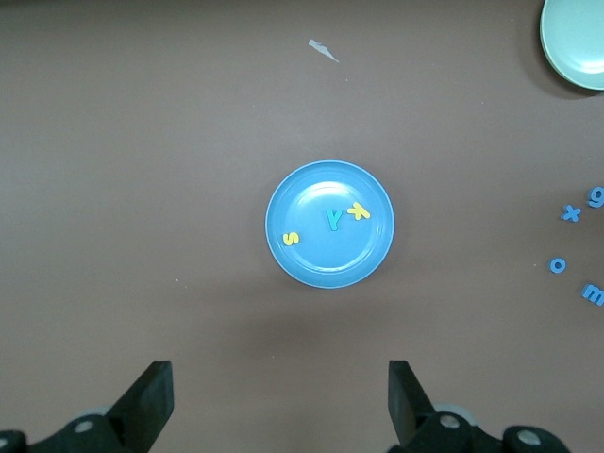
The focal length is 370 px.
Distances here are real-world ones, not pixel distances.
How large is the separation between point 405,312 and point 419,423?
511 mm

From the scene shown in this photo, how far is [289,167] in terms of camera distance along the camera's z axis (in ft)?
1.893

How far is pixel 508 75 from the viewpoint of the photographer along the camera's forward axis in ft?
1.862

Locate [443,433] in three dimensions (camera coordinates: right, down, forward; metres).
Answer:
(0.038, 0.056, 0.099)

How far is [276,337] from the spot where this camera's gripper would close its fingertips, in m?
0.454

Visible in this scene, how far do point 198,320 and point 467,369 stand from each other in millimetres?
457

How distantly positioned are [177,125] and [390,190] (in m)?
0.349

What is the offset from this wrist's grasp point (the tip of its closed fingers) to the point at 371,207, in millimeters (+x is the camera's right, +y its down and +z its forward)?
(114, -99, 408)

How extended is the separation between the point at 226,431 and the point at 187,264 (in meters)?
0.294

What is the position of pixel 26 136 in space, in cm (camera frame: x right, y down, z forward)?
(-43.5, -14.8, 56.7)

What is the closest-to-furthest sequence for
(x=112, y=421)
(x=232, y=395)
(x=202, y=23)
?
(x=112, y=421), (x=202, y=23), (x=232, y=395)

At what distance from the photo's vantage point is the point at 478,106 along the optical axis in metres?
0.572

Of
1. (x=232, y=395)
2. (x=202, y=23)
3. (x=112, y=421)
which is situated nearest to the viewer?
(x=112, y=421)

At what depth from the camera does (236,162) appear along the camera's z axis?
575 millimetres

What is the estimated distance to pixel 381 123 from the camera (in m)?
0.572

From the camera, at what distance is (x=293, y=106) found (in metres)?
0.568

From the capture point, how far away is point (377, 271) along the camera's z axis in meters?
0.595

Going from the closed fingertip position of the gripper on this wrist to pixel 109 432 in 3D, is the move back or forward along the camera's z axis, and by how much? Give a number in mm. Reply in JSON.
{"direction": "back", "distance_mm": 64}

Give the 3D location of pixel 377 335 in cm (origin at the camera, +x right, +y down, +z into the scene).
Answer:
(12.1, 17.3, 60.4)

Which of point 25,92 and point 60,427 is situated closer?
point 25,92

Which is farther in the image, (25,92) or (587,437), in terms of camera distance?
(587,437)

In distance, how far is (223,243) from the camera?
0.587 metres

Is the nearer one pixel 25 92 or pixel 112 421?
pixel 112 421

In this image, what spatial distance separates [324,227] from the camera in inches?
22.77

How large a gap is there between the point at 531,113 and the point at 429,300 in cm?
33.8

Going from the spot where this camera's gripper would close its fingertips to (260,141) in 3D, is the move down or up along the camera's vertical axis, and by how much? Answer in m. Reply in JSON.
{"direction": "up", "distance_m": 0.202}

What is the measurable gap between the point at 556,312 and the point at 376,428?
36.0 cm
